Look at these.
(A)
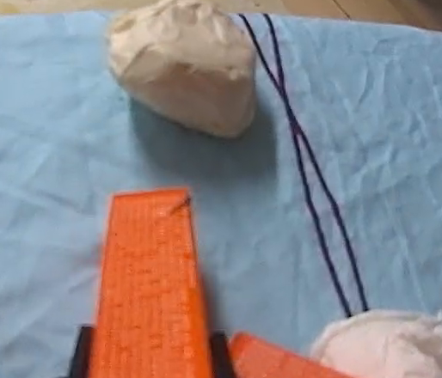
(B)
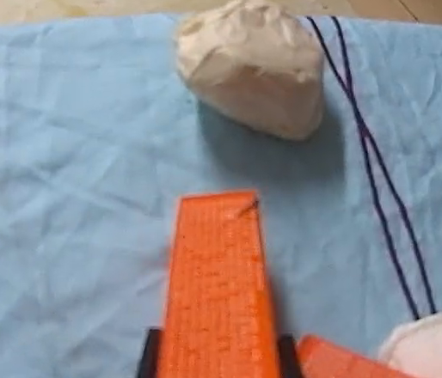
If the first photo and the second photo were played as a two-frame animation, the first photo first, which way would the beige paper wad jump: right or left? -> right
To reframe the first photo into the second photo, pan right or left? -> left
